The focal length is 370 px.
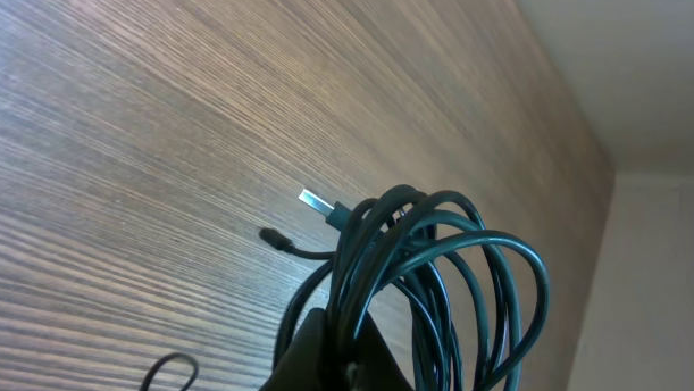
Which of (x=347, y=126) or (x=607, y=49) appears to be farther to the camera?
(x=607, y=49)

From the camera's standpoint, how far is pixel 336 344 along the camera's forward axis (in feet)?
0.254

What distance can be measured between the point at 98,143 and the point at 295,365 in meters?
0.237

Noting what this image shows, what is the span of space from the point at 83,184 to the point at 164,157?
5.2 cm

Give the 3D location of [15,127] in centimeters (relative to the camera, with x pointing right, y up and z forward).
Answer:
(-19.2, 3.9, 20.9)

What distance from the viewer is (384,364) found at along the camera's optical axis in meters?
0.065

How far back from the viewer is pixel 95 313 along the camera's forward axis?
0.779 feet

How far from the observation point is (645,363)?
681 millimetres

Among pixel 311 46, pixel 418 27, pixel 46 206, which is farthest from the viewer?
pixel 418 27

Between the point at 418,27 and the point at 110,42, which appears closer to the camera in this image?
the point at 110,42

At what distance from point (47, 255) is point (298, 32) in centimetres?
24.9

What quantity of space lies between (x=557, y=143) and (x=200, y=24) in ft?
2.003

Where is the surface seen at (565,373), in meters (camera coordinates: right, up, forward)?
(0.434, -0.354, 0.729)

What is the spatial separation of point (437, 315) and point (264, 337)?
21.5cm

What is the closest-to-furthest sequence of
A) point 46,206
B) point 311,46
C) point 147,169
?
1. point 46,206
2. point 147,169
3. point 311,46

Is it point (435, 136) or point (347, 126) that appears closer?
point (347, 126)

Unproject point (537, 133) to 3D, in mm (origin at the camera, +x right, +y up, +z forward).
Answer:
(311, 101, 603)

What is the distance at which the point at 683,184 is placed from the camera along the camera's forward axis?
2.489 ft

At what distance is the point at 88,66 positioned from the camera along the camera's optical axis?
0.751 feet

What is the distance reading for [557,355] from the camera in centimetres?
70.1

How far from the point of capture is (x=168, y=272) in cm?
26.5

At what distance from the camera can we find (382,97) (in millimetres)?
385

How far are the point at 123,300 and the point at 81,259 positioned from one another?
0.127ft
